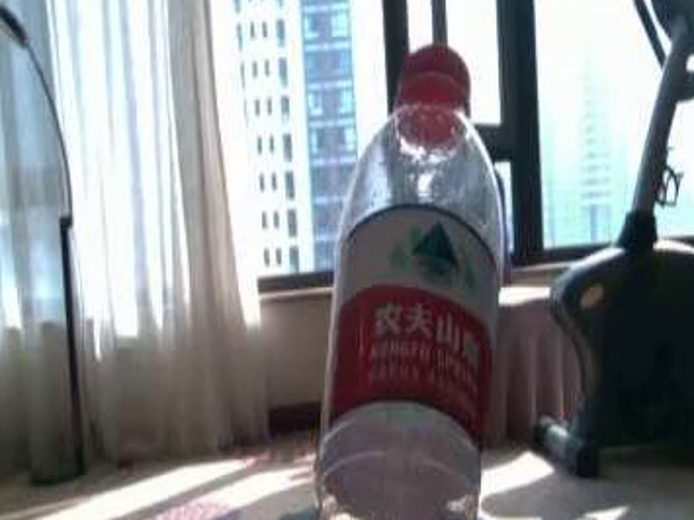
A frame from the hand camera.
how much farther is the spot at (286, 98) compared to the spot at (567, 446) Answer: The distance from the camera to the spot at (286, 98) exceeds that to the spot at (567, 446) by 0.91 m.
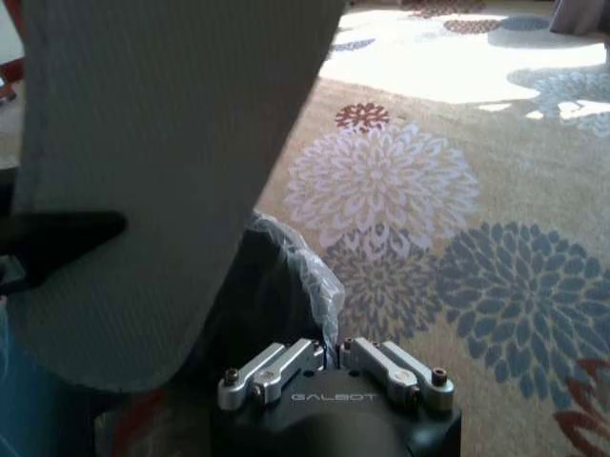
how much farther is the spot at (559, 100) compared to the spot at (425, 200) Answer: The distance from the camera to the spot at (559, 100) exceeds that to the spot at (425, 200) by 0.27 m.
